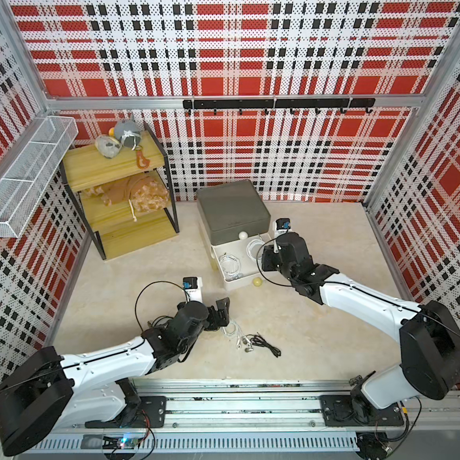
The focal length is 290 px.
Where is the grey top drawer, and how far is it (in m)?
(231, 210), 0.923 m
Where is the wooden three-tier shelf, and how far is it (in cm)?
(126, 196), 92.3 cm
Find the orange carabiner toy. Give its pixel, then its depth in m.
(142, 162), 0.871 m
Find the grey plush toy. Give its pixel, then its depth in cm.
(128, 131), 87.6 cm
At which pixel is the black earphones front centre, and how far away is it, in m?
(256, 340), 0.868 m
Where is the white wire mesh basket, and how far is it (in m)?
(6, 213), 0.695 m
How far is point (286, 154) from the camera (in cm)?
111.4
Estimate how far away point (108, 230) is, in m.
1.136
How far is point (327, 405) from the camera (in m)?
0.754
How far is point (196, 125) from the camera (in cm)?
100.3
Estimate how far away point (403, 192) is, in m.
1.057
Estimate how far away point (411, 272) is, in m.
1.023
